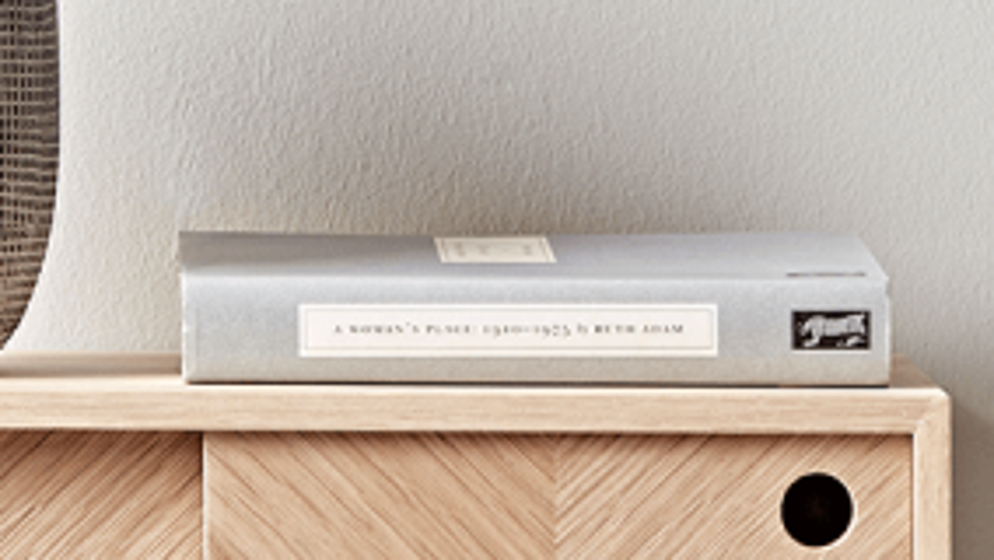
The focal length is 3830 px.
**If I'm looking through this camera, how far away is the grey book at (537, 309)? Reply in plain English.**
Judging by eye, the grey book at (537, 309) is 136 cm from the camera.

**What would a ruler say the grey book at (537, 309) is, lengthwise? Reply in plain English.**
Judging from the image, the grey book at (537, 309) is about 25 cm long.

